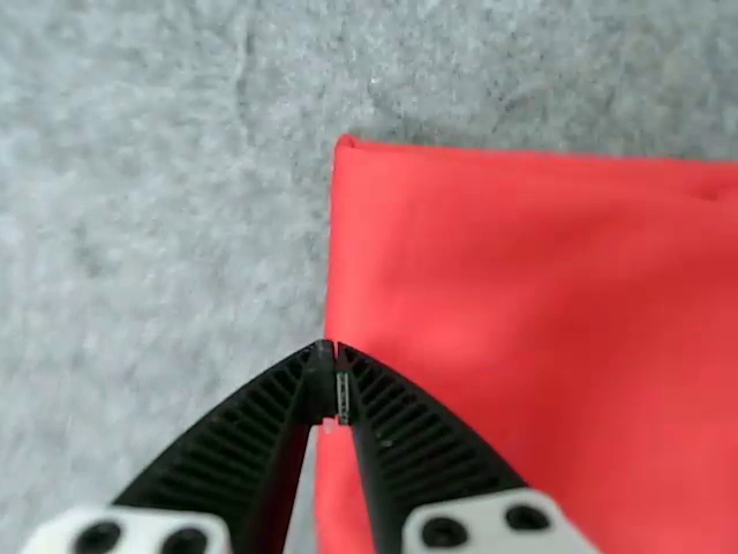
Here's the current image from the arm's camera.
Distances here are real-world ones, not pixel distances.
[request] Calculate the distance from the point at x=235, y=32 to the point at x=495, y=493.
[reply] ~13.0 cm.
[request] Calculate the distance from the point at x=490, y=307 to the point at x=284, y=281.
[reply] ~6.7 cm.
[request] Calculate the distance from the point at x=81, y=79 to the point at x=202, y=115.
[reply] ~3.4 cm.
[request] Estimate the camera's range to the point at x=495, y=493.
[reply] ~8.1 cm.
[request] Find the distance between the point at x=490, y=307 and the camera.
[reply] ~16.8 cm.
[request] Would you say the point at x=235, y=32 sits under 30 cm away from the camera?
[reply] Yes.
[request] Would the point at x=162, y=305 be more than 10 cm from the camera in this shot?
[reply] Yes.
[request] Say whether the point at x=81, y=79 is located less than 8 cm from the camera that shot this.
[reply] No.
